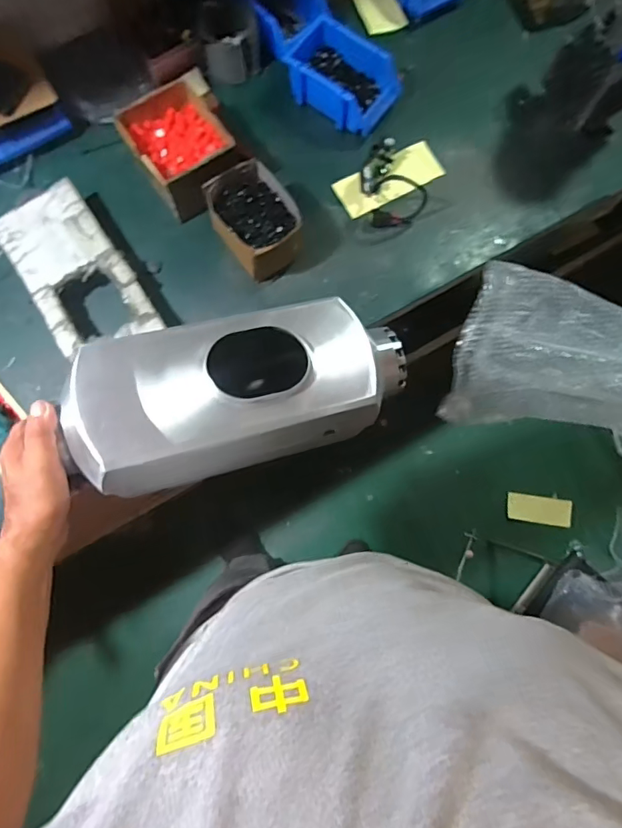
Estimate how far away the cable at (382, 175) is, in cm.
82.9
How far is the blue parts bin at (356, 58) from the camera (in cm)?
86.3
